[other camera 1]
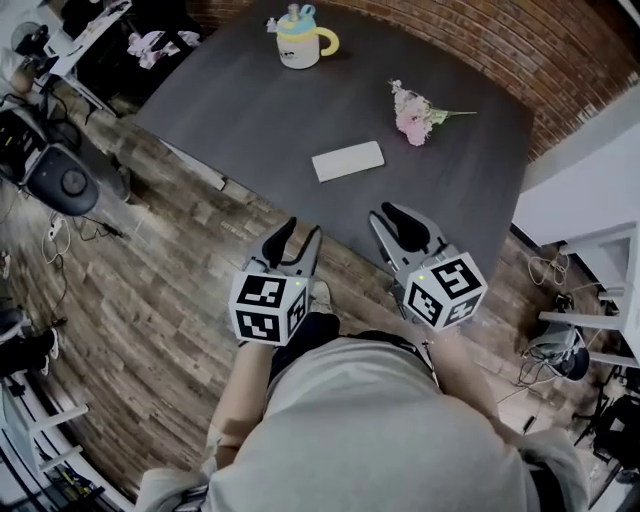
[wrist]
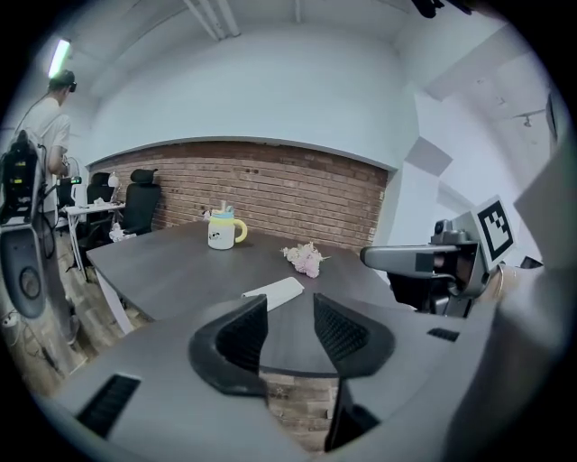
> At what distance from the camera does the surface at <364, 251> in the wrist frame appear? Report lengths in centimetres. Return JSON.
{"value_cm": 13.8}
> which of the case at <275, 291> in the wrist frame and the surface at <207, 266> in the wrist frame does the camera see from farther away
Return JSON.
{"value": "surface at <207, 266> in the wrist frame"}
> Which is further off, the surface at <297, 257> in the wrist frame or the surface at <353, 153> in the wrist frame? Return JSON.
{"value": "surface at <353, 153> in the wrist frame"}
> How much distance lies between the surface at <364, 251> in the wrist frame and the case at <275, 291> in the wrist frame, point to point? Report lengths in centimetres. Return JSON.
{"value_cm": 25.7}
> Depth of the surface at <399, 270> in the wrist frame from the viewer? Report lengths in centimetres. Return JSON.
{"value_cm": 11.0}
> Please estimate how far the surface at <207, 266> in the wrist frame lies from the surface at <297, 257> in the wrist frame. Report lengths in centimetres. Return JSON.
{"value_cm": 32.3}
